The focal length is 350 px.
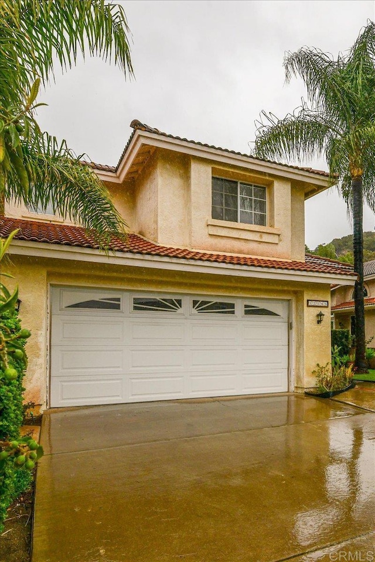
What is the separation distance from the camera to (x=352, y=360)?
14.0 meters

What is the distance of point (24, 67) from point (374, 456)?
6597 millimetres

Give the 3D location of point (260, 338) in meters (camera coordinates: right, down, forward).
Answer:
(1.92, 1.52, 9.09)

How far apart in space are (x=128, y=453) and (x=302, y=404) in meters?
4.68

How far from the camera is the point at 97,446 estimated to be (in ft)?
16.8

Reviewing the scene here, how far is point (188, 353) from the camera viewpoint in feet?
27.4

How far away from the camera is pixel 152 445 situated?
522cm

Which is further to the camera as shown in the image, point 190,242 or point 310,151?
point 310,151

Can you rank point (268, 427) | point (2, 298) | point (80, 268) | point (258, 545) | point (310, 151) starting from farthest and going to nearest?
1. point (310, 151)
2. point (80, 268)
3. point (268, 427)
4. point (258, 545)
5. point (2, 298)

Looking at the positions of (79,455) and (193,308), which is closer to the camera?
(79,455)

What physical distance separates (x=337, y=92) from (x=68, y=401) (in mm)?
12216

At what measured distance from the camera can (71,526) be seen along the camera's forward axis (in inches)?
120

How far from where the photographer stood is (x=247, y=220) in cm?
999

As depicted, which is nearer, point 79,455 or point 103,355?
point 79,455

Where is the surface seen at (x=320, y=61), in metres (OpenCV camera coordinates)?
(4.55, -7.50, 11.79)

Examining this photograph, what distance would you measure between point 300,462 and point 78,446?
316 cm

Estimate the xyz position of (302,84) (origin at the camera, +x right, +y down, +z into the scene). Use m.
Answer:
(4.09, -7.00, 12.26)

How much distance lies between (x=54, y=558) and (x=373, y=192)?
14970 mm

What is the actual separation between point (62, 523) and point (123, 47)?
5.58 metres

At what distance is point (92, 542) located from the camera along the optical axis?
2.82m

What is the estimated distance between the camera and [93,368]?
7.44 metres

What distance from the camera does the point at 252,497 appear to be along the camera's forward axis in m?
3.60

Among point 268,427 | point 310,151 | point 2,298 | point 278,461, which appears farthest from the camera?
point 310,151
